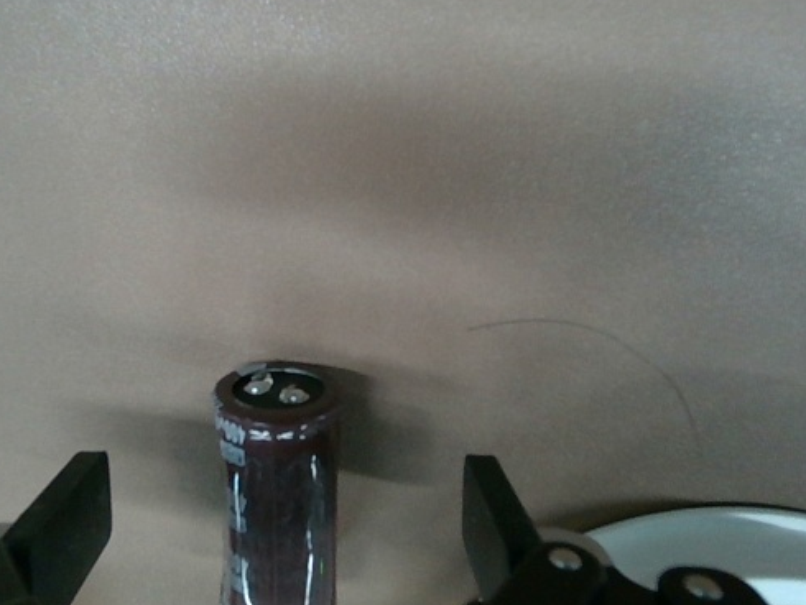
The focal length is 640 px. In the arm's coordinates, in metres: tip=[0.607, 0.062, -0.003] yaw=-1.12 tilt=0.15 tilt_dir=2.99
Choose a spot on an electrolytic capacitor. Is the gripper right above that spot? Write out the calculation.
Electrolytic capacitor: pixel (275, 408)
Where the gripper would land: (286, 492)
Offset right in the picture ≈ 0.001 m
Offset up in the picture ≈ 0.033 m
Picture right, in the arm's axes = (cos(yaw), sin(yaw)) = (cos(-1.12), sin(-1.12)) = (0.436, -0.900)
Picture up, in the arm's axes = (-sin(yaw), cos(yaw)) = (0.900, 0.436)
Move = offset right · picture right + offset up · picture up = 0.001 · (0.436, -0.900) + 0.033 · (0.900, 0.436) = (0.030, 0.013) m
New position = tip + move = (0.607, 0.062) + (0.030, 0.013) = (0.637, 0.075) m
Distance to move = √(0.030² + 0.013²) = 0.033 m
Lined up (within 0.02 m)? 0.033 ≥ 0.02, so no
